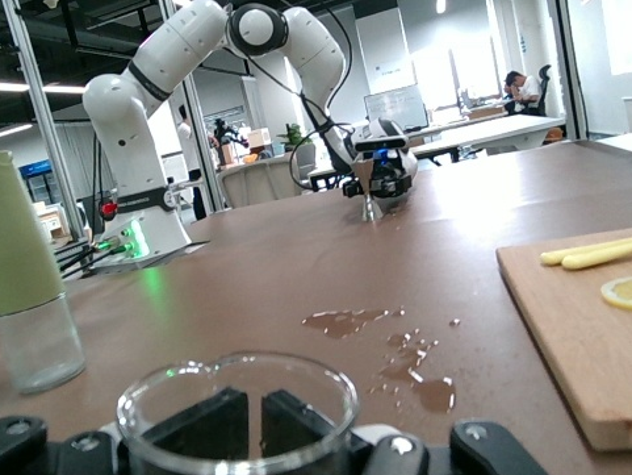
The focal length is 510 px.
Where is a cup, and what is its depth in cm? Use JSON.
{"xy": [237, 440], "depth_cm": 12.8}
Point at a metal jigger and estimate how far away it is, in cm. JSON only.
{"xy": [363, 167], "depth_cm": 99.0}
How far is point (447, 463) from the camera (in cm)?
10.5
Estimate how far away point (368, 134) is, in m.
1.112
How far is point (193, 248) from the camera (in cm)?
115.3
